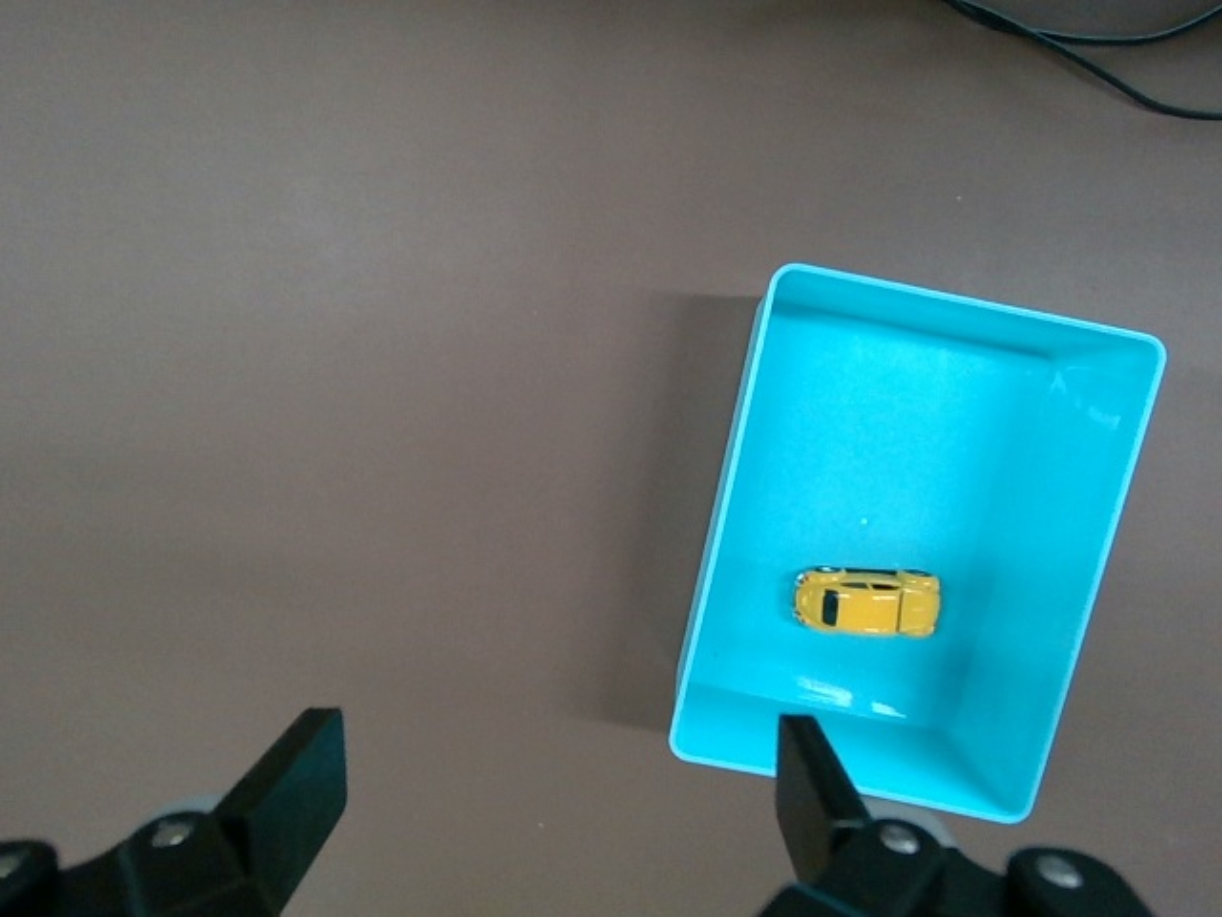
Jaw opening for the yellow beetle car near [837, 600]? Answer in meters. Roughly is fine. 0.05 m.
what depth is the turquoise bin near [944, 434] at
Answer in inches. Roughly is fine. 21 in.
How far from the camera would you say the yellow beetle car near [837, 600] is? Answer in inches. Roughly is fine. 21 in.
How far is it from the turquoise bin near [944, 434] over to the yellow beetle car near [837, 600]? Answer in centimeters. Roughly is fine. 15 cm.
